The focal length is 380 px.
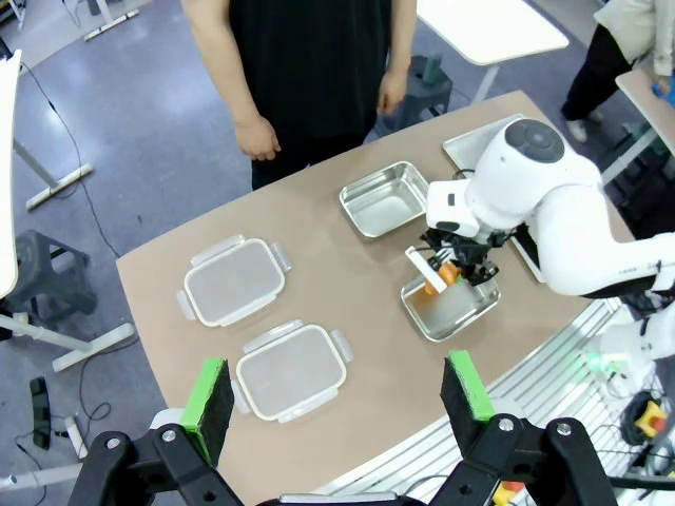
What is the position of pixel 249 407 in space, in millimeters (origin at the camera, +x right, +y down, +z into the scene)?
(-163, 276, 662)

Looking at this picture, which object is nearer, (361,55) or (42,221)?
(361,55)

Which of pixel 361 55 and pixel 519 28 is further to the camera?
pixel 519 28

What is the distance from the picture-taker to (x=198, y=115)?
1988mm

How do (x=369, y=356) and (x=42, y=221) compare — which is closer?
(x=369, y=356)

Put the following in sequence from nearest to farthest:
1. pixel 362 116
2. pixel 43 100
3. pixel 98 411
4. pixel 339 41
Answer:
pixel 339 41
pixel 362 116
pixel 98 411
pixel 43 100

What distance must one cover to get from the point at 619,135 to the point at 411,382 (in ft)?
8.924

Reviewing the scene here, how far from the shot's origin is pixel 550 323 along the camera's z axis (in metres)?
0.747

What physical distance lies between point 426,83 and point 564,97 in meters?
1.448

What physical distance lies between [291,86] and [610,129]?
2.639 m

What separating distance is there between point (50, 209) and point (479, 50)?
2.248m

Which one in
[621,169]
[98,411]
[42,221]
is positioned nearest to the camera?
[98,411]

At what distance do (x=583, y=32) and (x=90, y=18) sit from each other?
463.5 centimetres

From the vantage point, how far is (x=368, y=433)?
25.80 inches

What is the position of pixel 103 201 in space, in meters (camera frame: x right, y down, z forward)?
(-1.250, -0.305, 1.775)

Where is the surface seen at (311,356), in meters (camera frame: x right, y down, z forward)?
(-0.048, 0.184, 0.701)

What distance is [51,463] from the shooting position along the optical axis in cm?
129.3

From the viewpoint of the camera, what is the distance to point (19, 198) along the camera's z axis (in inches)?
68.84

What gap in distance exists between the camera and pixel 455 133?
2.987 ft

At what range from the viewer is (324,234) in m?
0.789

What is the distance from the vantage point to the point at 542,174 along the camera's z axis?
1.217 feet

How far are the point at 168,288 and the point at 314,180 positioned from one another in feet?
1.280

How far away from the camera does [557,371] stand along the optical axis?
0.841 meters
